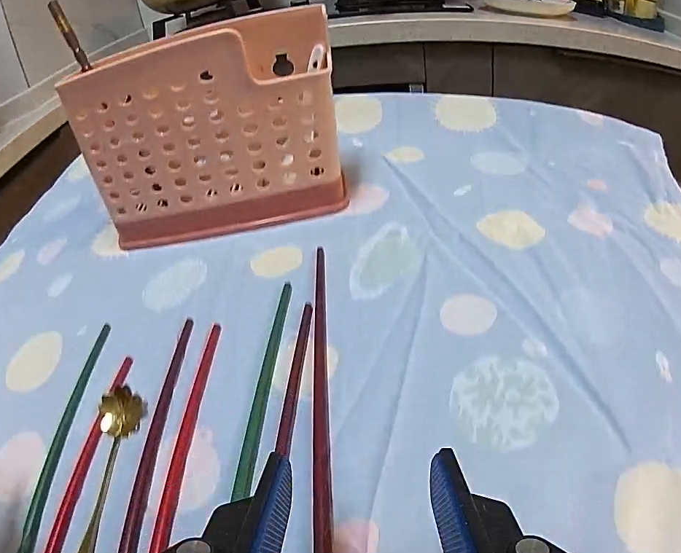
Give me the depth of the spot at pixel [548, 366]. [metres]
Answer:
It's 0.199 m away.
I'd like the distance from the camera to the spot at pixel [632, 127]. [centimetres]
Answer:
Its depth is about 40.4 cm.
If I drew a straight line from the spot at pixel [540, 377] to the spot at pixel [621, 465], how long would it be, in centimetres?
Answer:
Close to 5.8 cm.
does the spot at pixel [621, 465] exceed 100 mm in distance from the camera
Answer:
Yes
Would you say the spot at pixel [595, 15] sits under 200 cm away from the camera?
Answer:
Yes
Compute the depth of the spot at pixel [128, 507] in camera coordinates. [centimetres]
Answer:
About 16.9 cm.
